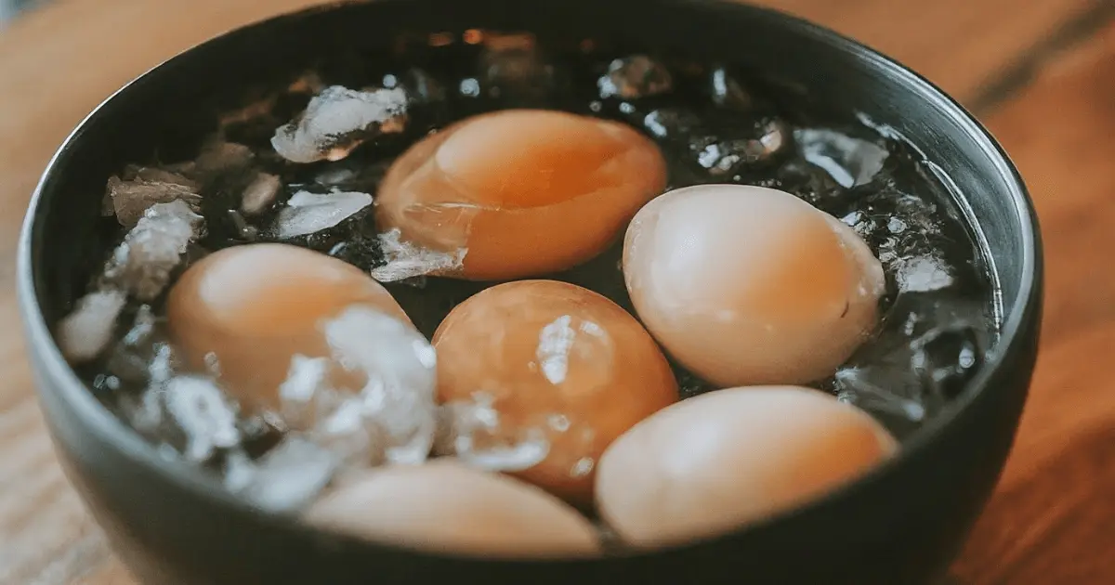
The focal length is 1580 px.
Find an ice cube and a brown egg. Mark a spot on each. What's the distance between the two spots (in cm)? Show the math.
Ice cube: pixel (388, 379), depth ≈ 30.3 cm
Brown egg: pixel (732, 462), depth ≈ 26.9 cm
Difference in the image plane ≈ 6.4 cm
Depth difference = 30.3 - 26.9 = 3.4 cm
Total distance = sqrt(difference in the image plane^2 + depth difference^2) = sqrt(6.4^2 + 3.4^2) = 7.2 cm
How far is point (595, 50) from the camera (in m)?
0.393
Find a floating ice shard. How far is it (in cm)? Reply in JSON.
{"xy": [340, 123], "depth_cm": 37.4}
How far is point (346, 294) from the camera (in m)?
0.318
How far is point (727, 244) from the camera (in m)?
0.317
